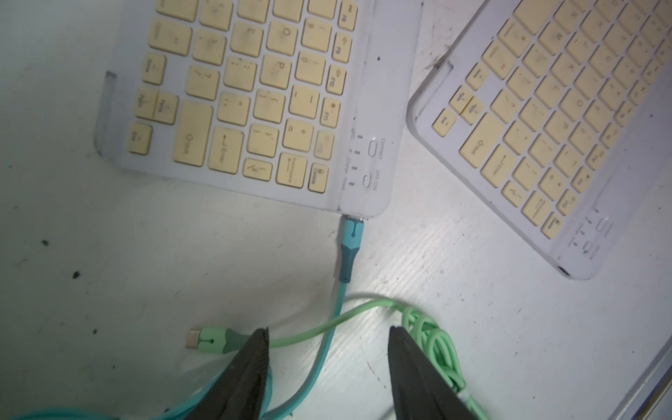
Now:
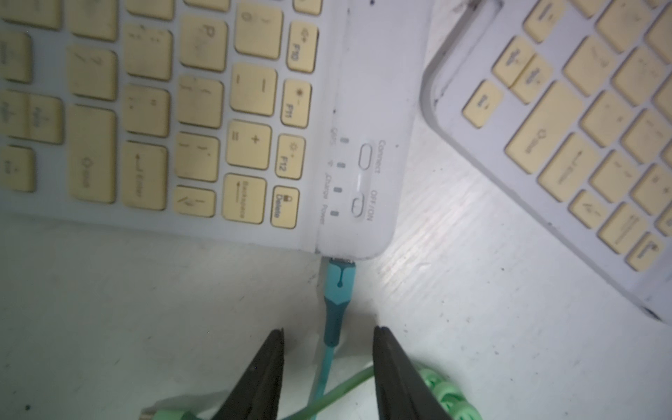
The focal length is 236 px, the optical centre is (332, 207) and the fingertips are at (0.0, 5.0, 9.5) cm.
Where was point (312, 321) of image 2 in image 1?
[330, 267]
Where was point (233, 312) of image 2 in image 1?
[274, 255]
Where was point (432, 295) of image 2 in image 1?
[416, 251]
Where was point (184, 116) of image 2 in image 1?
[258, 113]
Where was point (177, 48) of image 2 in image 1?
[259, 73]
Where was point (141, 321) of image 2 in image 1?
[203, 258]
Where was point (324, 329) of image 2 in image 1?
[340, 269]
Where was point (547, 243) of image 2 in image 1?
[490, 217]
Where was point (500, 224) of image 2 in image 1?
[460, 202]
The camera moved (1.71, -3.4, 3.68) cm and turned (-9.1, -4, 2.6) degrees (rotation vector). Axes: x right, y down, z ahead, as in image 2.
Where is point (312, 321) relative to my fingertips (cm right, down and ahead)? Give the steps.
In image 1: (330, 267)
Lens distortion: small
Corrected for the turn = (330, 267) rotated by (9.1, 4, -2.6) degrees = (348, 228)
Shift in y = 228 − 321 = -93 px
Pixels from centre = 228 − 207 = 21 px
Depth = (focal length × move down − pixels from centre × move ahead) / shift = (236 × (-3.4) − 21 × 3.68) / (-93) = (-802.4 − 77.28) / (-93) = -879.68 / (-93) = 9.5 cm
Right of the camera ≈ -0.8 cm
Down from the camera ≈ 4.3 cm
From the fingertips = (right, down, depth) − fingertips = (-0.8, 4.3, 9.5) − (0.0, 5.0, 9.5) = (-0.8, -0.7, 0.0) cm
Between the fingers? yes
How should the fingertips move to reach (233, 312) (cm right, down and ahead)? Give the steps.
In image 1: (274, 255)
Lens distortion: small
Corrected for the turn = (274, 255) rotated by (9.1, 4, -2.6) degrees = (294, 219)
Shift in y = 219 − 312 = -93 px
Pixels from centre = 219 − 207 = 12 px
Depth = (focal length × move down − pixels from centre × move ahead) / shift = (236 × (-3.4) − 12 × 3.68) / (-93) = (-802.4 − 44.16) / (-93) = -846.56 / (-93) = 9.1 cm
Right of the camera ≈ -3.8 cm
Down from the camera ≈ 3.8 cm
From the fingertips = (right, down, depth) − fingertips = (-3.8, 3.8, 9.1) − (0.0, 5.0, 9.5) = (-3.8, -1.2, -0.4) cm
Between the fingers? maybe
